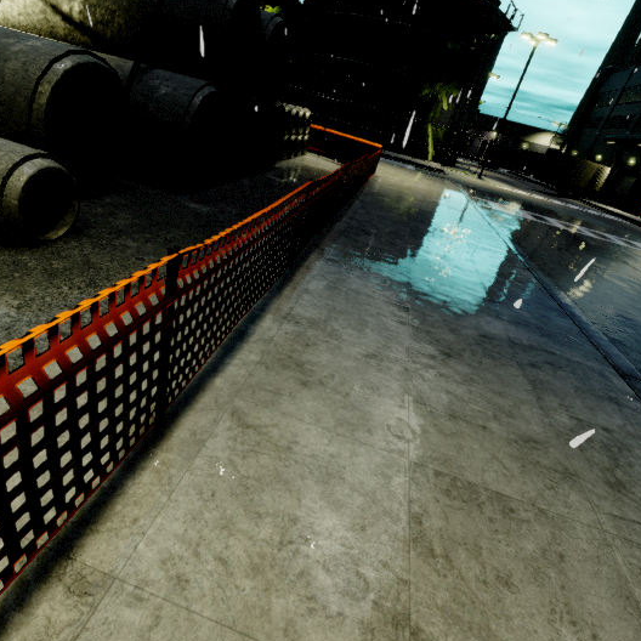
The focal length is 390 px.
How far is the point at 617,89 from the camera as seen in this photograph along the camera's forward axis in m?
50.0

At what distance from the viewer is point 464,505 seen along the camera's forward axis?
95.9 inches

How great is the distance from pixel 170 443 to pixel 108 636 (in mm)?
915

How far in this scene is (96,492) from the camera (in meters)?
1.89

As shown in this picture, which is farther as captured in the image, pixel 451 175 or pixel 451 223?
pixel 451 175

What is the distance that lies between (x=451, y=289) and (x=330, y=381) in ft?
11.2

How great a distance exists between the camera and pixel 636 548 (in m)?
2.51

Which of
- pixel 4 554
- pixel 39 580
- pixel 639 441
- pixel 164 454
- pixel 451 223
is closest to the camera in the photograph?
pixel 4 554

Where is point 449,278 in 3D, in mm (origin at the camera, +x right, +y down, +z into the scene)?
(2065, -680, 6292)

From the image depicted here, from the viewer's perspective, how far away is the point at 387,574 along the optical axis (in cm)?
195

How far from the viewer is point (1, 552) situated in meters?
1.32

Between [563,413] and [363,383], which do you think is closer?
[363,383]

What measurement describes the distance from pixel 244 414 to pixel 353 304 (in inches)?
90.1

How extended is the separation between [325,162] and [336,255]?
12827 mm

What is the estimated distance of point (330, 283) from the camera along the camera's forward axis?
16.1ft

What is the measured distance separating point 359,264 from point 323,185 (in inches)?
49.6

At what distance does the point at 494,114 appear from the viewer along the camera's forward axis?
261ft

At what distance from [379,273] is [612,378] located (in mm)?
2994

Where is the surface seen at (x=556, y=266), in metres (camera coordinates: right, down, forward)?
(6.15, -1.43, 10.36)

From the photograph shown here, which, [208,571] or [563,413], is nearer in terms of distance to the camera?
[208,571]

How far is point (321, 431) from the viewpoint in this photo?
8.69 ft

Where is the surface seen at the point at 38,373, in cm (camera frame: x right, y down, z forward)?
(-91, 17, 123)

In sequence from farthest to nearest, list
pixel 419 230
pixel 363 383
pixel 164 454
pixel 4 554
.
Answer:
1. pixel 419 230
2. pixel 363 383
3. pixel 164 454
4. pixel 4 554
